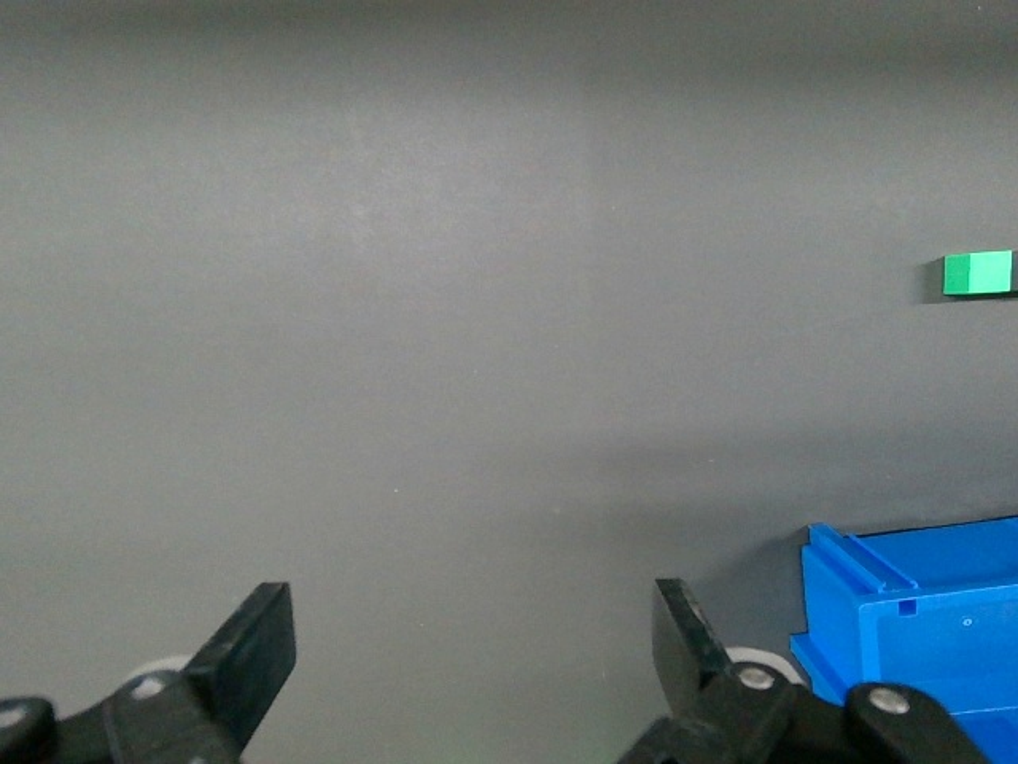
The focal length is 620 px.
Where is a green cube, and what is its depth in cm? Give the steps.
Position in the image: (974, 271)
Opposite edges: (977, 253), (979, 293)
Apparent size = √((979 - 977)² + (293 - 253)²) = 40 px
Physical size ≈ 3.4 cm
Depth = focal length × physical size / apparent size = 620 × 3.4 / 40 = 52.7 cm
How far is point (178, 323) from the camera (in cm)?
58.7
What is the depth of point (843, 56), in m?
0.533
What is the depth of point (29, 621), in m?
0.641
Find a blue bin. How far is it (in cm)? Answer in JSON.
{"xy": [913, 608], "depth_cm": 46.2}
